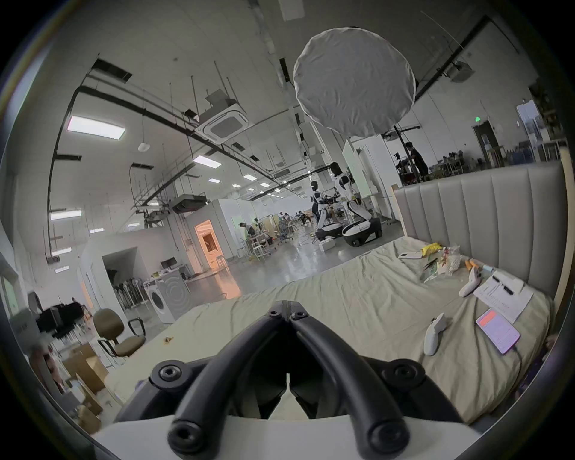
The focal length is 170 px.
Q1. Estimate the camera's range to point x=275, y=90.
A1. 390.1 cm

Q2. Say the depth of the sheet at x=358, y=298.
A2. 68.0 cm

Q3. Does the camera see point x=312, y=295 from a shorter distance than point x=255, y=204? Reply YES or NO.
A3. YES

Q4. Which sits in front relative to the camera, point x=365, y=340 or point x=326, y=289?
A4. point x=365, y=340

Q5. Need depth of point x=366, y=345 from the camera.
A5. 40.8 cm

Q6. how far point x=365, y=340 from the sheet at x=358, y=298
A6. 25.9 cm

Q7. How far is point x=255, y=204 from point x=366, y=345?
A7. 742.7 cm

